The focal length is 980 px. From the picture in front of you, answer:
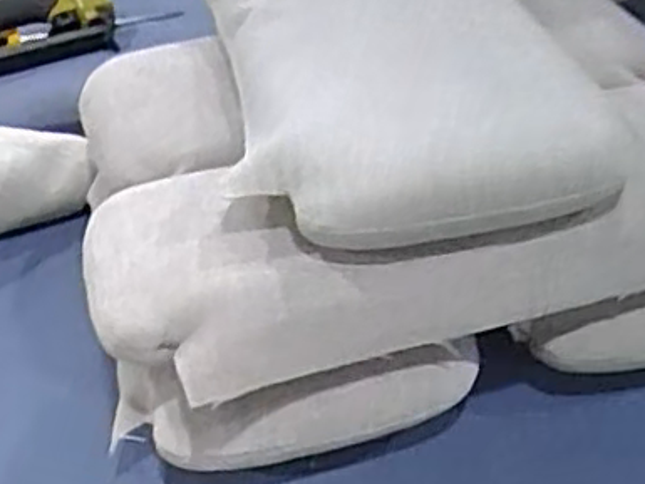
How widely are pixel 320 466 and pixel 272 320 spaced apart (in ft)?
0.358

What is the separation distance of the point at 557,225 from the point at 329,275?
0.419 ft

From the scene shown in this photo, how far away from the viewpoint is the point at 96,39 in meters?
1.068

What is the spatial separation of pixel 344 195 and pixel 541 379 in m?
0.190

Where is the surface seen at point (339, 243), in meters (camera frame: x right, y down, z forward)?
(0.009, 0.001, 0.518)

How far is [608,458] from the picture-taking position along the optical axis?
1.811 feet

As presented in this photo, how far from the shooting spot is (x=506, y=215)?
508 millimetres

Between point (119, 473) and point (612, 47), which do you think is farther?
point (612, 47)

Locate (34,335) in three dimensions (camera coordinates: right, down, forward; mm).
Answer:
(-212, 69, 723)

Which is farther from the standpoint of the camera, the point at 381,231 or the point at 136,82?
the point at 136,82

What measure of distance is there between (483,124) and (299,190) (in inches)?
4.18

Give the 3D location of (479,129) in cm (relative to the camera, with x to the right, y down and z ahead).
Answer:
(8.5, -6.0, 52.8)

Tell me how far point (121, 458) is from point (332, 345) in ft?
0.581

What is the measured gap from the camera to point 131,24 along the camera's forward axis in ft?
3.766

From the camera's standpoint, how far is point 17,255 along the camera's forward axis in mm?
820

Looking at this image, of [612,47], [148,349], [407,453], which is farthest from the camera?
[612,47]

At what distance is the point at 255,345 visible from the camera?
0.501 m

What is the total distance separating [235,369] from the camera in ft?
1.619

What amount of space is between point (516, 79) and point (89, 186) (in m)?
0.413

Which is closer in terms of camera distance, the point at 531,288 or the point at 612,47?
the point at 531,288

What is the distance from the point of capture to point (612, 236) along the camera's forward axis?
0.538m

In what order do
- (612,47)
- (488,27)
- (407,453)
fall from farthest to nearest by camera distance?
(612,47), (488,27), (407,453)

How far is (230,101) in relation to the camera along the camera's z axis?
71.9cm
